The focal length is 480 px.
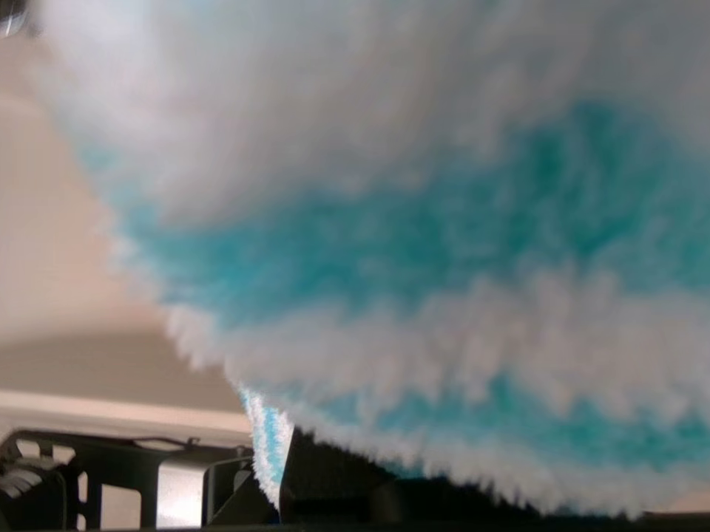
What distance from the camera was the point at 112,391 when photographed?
1.443 feet

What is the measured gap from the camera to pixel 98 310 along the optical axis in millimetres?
525

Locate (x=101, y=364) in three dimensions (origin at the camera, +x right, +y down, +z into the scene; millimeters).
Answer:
(-257, 100, 477)

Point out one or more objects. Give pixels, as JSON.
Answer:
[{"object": "fluffy towel", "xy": [461, 222]}]

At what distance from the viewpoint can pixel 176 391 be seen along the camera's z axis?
0.428 meters

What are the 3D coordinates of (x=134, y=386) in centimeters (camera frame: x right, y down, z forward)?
(-20.6, 11.3, 44.2)

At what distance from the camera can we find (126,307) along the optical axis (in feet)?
1.718

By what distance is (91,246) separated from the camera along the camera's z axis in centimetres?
52.4

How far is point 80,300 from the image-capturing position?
0.524 meters

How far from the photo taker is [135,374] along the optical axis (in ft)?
1.501

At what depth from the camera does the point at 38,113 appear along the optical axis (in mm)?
525

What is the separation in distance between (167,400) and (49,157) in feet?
1.073
